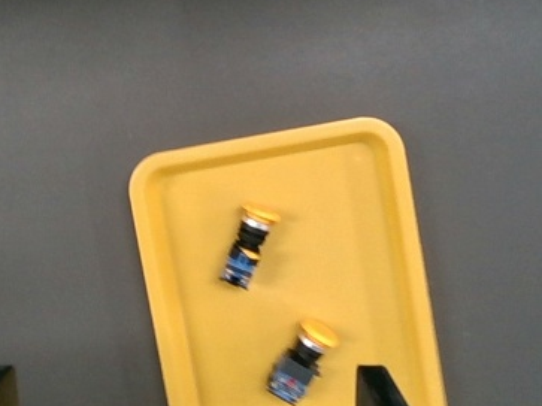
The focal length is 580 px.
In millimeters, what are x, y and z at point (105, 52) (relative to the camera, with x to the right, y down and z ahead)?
(-168, -152, 567)

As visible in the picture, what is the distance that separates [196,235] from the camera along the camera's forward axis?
1.921 feet

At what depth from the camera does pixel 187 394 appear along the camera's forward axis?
1.916ft

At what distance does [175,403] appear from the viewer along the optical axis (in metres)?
0.574

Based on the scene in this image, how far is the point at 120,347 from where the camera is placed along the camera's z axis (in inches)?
23.50

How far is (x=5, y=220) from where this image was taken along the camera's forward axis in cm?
58.2

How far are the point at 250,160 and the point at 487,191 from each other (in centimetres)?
23.4

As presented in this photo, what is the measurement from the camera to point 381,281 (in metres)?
0.594

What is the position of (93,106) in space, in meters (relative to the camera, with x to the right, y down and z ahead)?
(-0.182, -0.098, 0.572)

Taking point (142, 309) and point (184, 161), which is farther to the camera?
point (142, 309)

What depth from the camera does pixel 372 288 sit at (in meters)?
0.594

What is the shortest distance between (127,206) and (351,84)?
10.08 inches

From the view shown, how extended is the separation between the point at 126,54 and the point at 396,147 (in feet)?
0.921

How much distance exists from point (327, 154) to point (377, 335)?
18.9 centimetres

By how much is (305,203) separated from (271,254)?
0.203 ft

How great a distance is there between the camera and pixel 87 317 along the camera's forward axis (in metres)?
0.593

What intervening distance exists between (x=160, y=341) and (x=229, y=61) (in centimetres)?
28.6

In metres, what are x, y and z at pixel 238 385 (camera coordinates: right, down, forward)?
(-0.035, 0.188, 0.602)

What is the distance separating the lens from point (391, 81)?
0.575 meters
